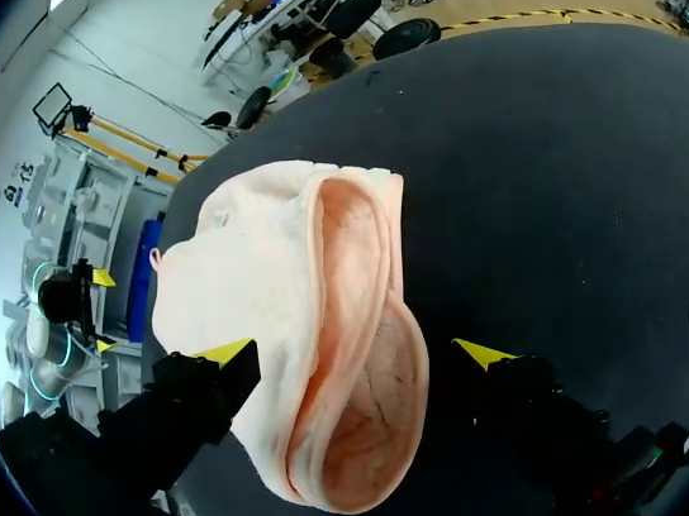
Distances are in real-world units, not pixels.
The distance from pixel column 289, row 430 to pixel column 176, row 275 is 27 cm.
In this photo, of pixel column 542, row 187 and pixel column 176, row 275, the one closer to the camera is pixel column 542, row 187.
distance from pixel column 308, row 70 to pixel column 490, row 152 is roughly 235 cm
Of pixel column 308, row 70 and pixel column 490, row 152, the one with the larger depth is pixel column 308, row 70.
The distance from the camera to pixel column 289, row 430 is 11 cm.
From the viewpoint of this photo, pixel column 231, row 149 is 38 cm away.
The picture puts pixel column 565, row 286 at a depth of 8 cm.
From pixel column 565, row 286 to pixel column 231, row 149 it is 45 cm.
